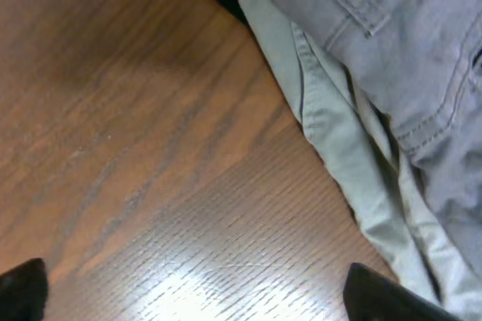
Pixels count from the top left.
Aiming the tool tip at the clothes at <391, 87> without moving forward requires 8.7 cm to the right and 4.8 cm up.
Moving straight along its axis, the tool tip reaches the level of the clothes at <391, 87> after 7.0 cm.
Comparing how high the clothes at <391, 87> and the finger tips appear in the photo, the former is higher.
